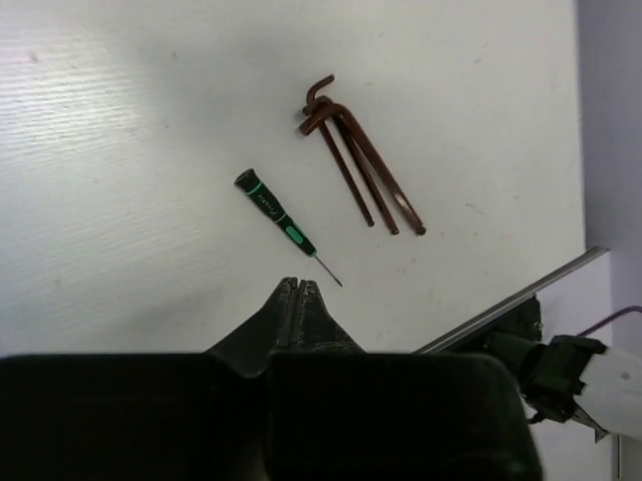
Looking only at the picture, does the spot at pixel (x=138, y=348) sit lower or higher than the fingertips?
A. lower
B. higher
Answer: A. lower
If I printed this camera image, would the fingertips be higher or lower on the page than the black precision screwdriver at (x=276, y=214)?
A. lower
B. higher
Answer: A. lower
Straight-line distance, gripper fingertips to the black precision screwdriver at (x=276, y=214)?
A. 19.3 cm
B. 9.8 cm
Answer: A. 19.3 cm
